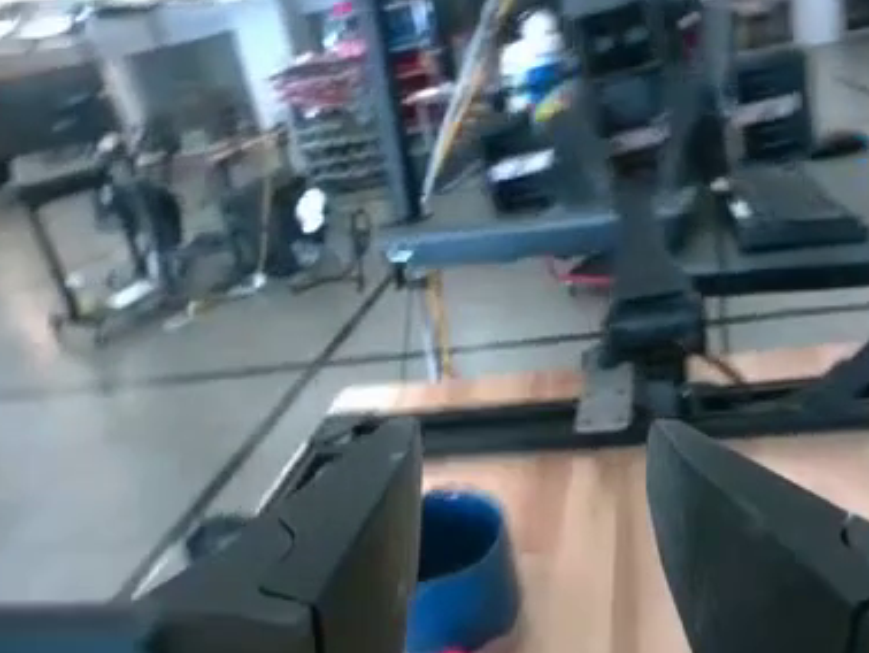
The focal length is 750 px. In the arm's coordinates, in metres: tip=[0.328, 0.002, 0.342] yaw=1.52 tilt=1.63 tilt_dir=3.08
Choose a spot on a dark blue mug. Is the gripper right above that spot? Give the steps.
Dark blue mug: at (465, 601)
Where the gripper would land: below the picture
Offset right in the picture ≈ -0.057 m
Offset up in the picture ≈ 0.309 m
Picture right, in the arm's axes = (cos(yaw), sin(yaw)) = (cos(1.52), sin(1.52)) = (0.051, 0.999)
Picture up, in the arm's axes = (-sin(yaw), cos(yaw)) = (-0.999, 0.051)
Move = offset right * picture right + offset up * picture up = -0.057 * (0.051, 0.999) + 0.309 * (-0.999, 0.051) = (-0.312, -0.041) m
Goal = tip + move = (0.328, 0.002) + (-0.312, -0.041) = (0.016, -0.039) m
Distance to move = sqrt((-0.312)^2 + (-0.041)^2) = 0.315 m
Lined up (within 0.02 m)? 0.315 >= 0.02, so no
